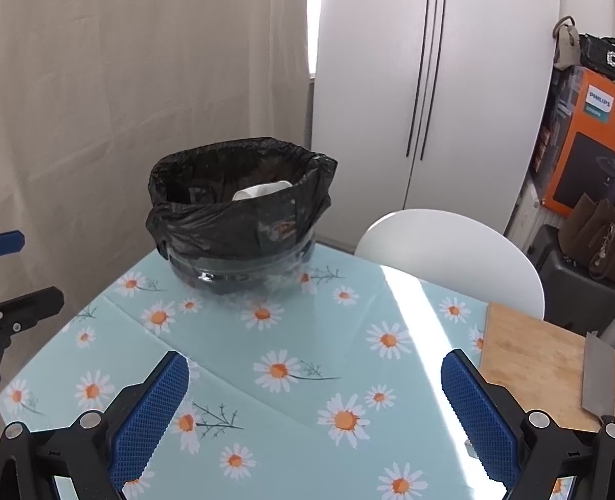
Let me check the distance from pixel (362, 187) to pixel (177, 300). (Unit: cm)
Approx. 118.0 centimetres.
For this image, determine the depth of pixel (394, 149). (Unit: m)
Approx. 1.294 metres.
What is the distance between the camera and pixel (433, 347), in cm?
Approx. 39.9 centimetres.
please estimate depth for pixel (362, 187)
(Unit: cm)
Approx. 147.3 centimetres.
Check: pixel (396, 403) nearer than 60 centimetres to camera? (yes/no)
Yes.
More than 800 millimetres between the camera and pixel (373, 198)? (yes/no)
Yes.
